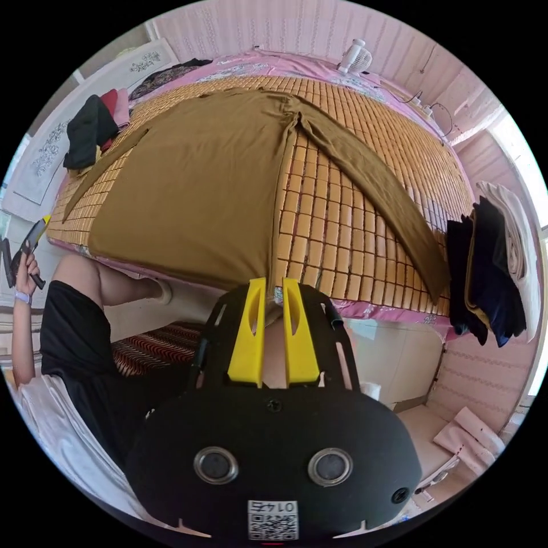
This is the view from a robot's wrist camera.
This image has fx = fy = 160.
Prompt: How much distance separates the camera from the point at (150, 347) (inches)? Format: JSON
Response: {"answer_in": 13.4}

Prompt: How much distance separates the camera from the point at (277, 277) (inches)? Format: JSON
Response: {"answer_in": 9.3}

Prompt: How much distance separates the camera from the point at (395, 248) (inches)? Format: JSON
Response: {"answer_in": 9.7}

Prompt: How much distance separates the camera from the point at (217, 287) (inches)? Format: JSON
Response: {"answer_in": 9.7}

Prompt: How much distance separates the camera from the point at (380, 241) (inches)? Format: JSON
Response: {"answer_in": 9.7}

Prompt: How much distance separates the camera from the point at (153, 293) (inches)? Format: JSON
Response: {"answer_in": 25.9}

